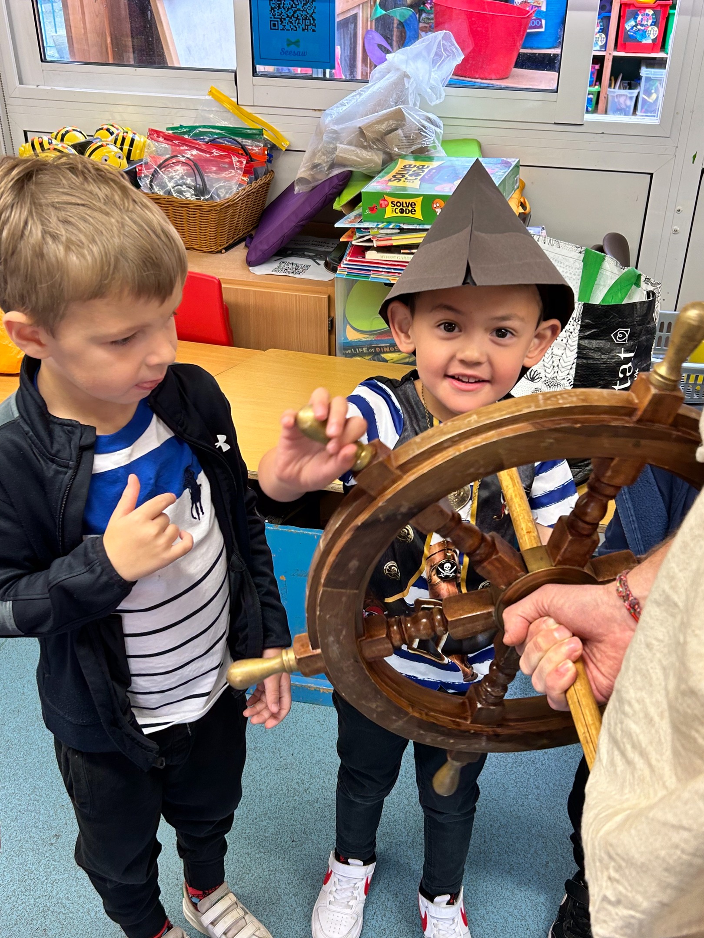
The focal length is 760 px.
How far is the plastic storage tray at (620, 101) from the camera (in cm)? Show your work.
Endpoints: (622, 81), (622, 116)
Actual size ~ 14.9 cm
Size in pixels = 116 - 81 = 35 px
Distance from the camera = focal length * actual size / size in pixels = 760 * 14.9 / 35 = 323.5 cm
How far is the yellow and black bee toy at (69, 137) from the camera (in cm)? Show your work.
Endpoints: (51, 137), (87, 137)
Actual size ~ 11.6 cm
Size in pixels = 87 - 51 = 36 px
Distance from the camera = focal length * actual size / size in pixels = 760 * 11.6 / 36 = 244.9 cm
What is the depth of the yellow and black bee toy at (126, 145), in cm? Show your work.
Endpoints: (119, 131), (141, 159)
Actual size ~ 11.6 cm
Size in pixels = sqrt((141 - 119)**2 + (159 - 131)**2) = 36 px
Distance from the camera = focal length * actual size / size in pixels = 760 * 11.6 / 36 = 244.9 cm
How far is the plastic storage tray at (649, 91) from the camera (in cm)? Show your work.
Endpoints: (653, 66), (646, 117)
Actual size ~ 21.3 cm
Size in pixels = sqrt((653 - 646)**2 + (117 - 66)**2) = 51 px
Distance from the camera = focal length * actual size / size in pixels = 760 * 21.3 / 51 = 317.4 cm
